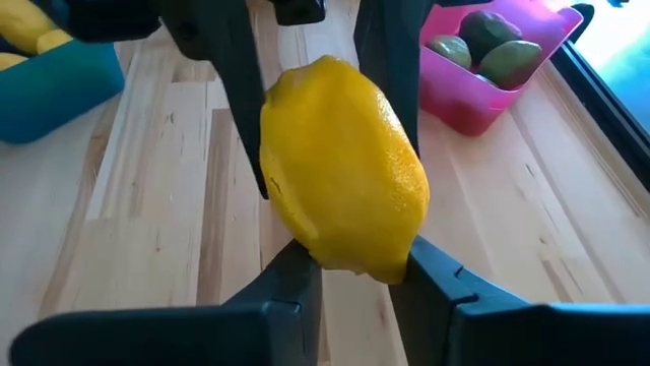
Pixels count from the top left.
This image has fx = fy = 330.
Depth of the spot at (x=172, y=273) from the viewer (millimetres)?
234
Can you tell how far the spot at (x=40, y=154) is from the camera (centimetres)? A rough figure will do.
28
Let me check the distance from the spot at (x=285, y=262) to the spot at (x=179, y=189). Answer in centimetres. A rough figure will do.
22
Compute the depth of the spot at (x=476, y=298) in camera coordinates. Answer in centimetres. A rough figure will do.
6
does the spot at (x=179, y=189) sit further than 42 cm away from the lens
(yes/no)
No
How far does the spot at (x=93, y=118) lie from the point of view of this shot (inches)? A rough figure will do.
12
